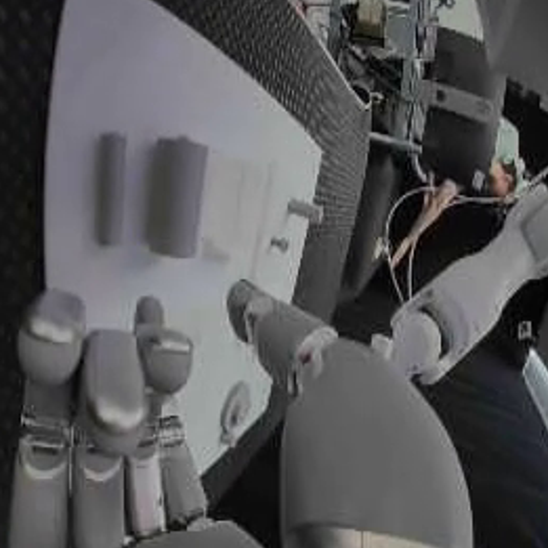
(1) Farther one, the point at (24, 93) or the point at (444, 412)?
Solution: The point at (444, 412)
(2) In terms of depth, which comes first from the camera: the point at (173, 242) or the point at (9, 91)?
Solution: The point at (9, 91)
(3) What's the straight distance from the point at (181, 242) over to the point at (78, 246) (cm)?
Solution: 6.3 cm
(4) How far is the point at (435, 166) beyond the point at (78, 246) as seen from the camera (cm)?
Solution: 105.7 cm
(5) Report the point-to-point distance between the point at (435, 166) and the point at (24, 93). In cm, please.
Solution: 142.2 cm
